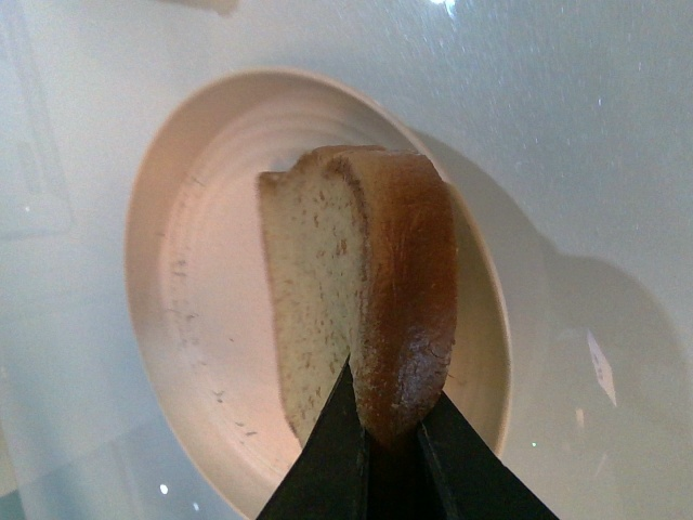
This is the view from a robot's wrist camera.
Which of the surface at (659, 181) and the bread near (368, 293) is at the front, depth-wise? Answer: the bread near (368, 293)
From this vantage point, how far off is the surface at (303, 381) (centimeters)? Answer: around 17.7 centimetres
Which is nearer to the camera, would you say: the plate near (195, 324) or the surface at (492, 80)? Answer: the surface at (492, 80)
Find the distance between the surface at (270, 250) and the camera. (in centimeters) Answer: around 20.1 centimetres
